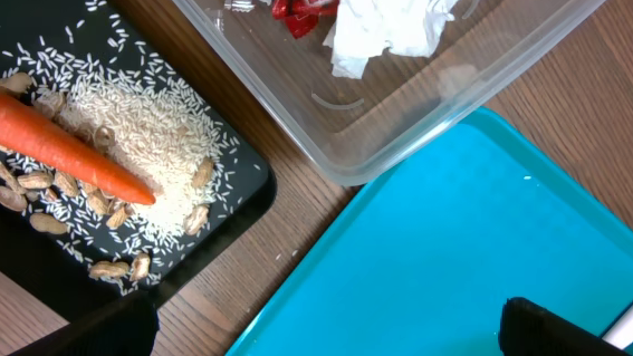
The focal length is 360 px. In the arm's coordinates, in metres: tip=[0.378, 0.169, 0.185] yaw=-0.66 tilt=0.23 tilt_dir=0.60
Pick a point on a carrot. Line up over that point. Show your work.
Carrot: at (7, 121)
Going straight down, the gripper lands at: (311, 167)
Error right in the picture: about -0.193 m
Error up in the picture: about 0.038 m
Picture right, in the arm's axes = (cos(yaw), sin(yaw)) = (cos(-0.66), sin(-0.66)) = (0.790, -0.613)
Picture up, in the arm's axes = (-sin(yaw), cos(yaw)) = (0.613, 0.790)
Move = error right * picture right + error up * picture up = -0.193 * (0.790, -0.613) + 0.038 * (0.613, 0.790) = (-0.129, 0.148) m
Target = tip + move = (0.378, 0.169) + (-0.129, 0.148) = (0.249, 0.317) m
Distance to move = sqrt((-0.129)^2 + 0.148^2) = 0.196 m
Lined up before moving (within 0.02 m)? 0.196 >= 0.02, so no
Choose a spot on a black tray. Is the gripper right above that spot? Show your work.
Black tray: at (46, 7)
Going straight down, the gripper lands at: (311, 167)
Error right in the picture: about -0.176 m
Error up in the picture: about 0.111 m
Picture right, in the arm's axes = (cos(yaw), sin(yaw)) = (cos(-0.66), sin(-0.66)) = (0.790, -0.613)
Picture up, in the arm's axes = (-sin(yaw), cos(yaw)) = (0.613, 0.790)
Move = error right * picture right + error up * picture up = -0.176 * (0.790, -0.613) + 0.111 * (0.613, 0.790) = (-0.071, 0.196) m
Target = tip + move = (0.378, 0.169) + (-0.071, 0.196) = (0.307, 0.365) m
Distance to move = sqrt((-0.071)^2 + 0.196^2) = 0.208 m
Lined up (within 0.02 m)? 0.208 >= 0.02, so no
